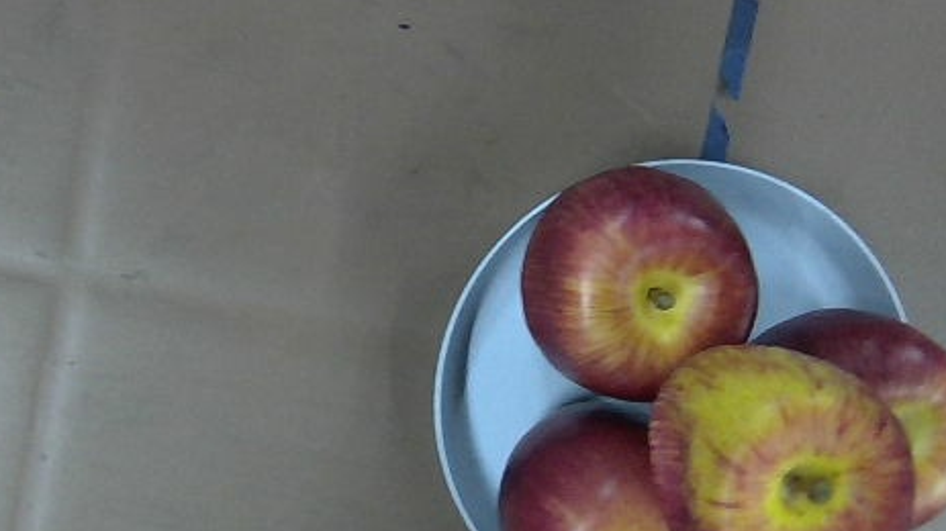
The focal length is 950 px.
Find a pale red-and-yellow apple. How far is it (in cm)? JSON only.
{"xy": [640, 274], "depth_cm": 29.5}
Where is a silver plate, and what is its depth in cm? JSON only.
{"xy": [495, 382], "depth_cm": 35.4}
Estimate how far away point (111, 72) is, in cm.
35.5
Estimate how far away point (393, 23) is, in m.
0.356
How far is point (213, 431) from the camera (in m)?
0.366
